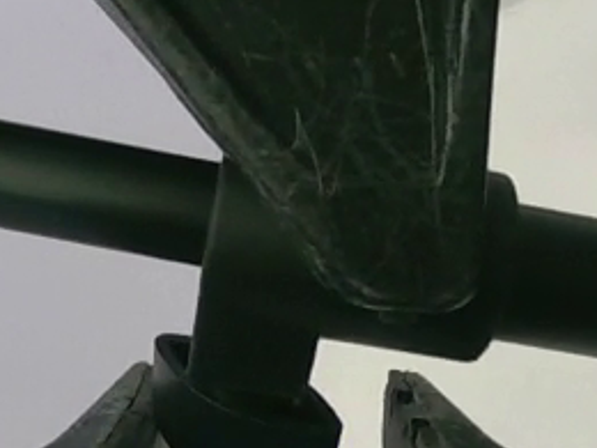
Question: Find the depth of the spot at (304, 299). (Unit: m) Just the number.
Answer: 0.096

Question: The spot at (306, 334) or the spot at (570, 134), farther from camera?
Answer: spot at (570, 134)

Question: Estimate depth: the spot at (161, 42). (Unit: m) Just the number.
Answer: 0.086

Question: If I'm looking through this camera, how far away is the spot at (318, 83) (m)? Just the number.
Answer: 0.087

